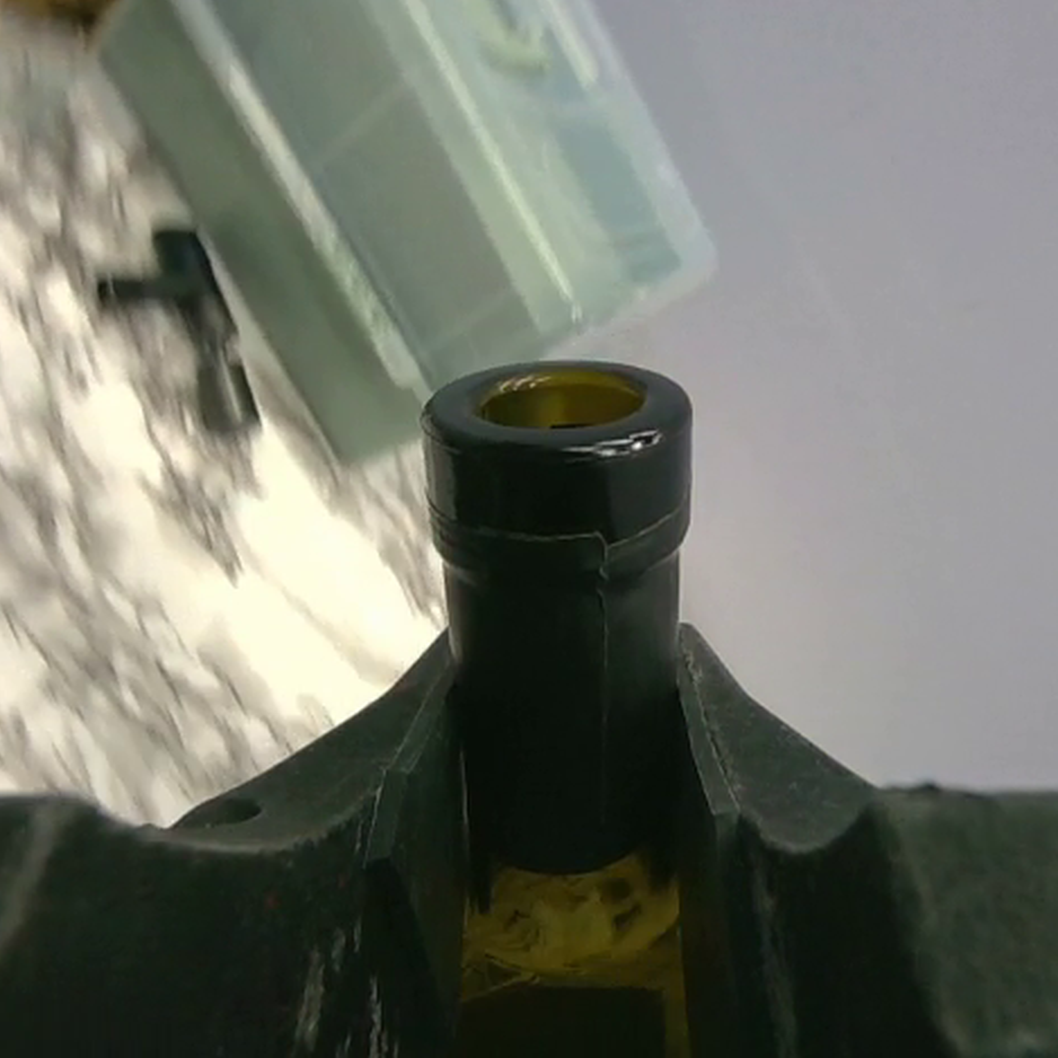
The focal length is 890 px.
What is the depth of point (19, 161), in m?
0.46
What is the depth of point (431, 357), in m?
0.47
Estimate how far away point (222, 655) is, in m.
0.46
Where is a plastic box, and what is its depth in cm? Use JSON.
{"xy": [434, 188], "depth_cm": 43.5}
